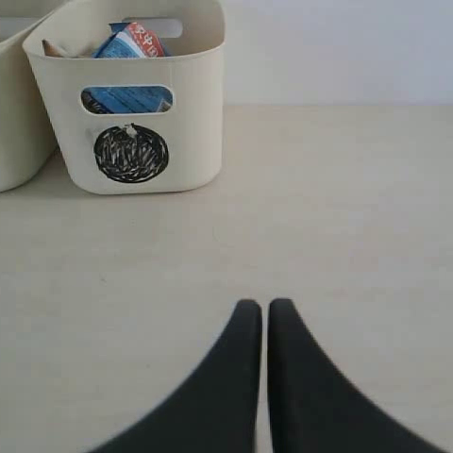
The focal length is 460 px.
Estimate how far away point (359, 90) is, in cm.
65.3
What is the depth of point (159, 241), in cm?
41.6
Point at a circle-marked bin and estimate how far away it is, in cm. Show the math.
Position in the image: (179, 141)
Endpoints: (42, 97), (222, 97)
Size in pixels = 222 - 42 = 180 px
True size ≈ 15.7 cm
Distance from the camera = focal length * true size / size in pixels = 460 * 15.7 / 180 = 40.1 cm
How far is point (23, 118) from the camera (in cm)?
45.8
